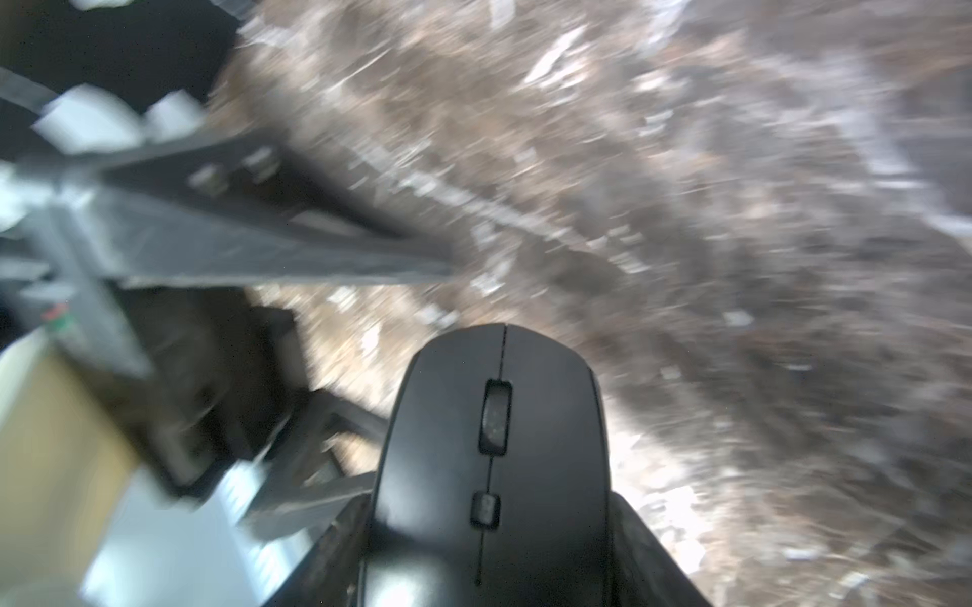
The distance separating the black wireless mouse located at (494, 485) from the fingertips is 15 mm.
